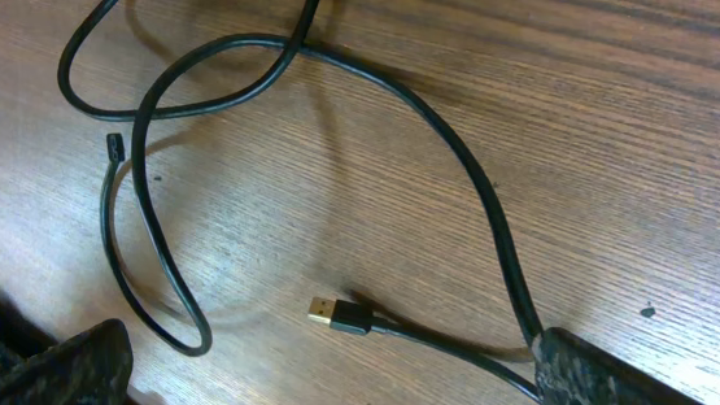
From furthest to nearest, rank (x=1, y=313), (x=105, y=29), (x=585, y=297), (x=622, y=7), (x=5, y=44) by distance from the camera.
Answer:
1. (x=1, y=313)
2. (x=5, y=44)
3. (x=105, y=29)
4. (x=585, y=297)
5. (x=622, y=7)

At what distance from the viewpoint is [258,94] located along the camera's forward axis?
8.21 inches

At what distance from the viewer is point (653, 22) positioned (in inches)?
5.89

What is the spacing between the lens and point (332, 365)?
24.1cm

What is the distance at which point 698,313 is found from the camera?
166mm

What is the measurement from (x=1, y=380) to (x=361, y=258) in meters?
0.165

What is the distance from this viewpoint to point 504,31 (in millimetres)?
167

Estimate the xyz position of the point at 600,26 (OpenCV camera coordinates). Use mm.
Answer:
(87, -64, 156)

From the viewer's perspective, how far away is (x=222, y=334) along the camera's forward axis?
0.271 meters

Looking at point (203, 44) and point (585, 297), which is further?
point (203, 44)

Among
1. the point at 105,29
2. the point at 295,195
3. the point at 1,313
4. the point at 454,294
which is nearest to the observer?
the point at 454,294

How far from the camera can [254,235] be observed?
0.789 ft

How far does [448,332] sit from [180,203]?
0.174 m

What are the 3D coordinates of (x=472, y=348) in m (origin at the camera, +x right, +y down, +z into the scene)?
(0.054, 0.070, 0.205)

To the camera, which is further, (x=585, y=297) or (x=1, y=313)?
(x=1, y=313)

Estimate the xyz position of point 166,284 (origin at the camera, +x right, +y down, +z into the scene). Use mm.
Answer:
(-132, 56, 281)

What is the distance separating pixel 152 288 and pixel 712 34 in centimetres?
32.1

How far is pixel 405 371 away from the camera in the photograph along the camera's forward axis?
8.79 inches

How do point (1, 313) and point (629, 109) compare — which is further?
point (1, 313)

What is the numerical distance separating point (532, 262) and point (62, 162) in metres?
0.316

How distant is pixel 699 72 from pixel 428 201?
107 mm

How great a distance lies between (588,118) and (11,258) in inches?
17.57

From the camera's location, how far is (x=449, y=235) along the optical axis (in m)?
0.196
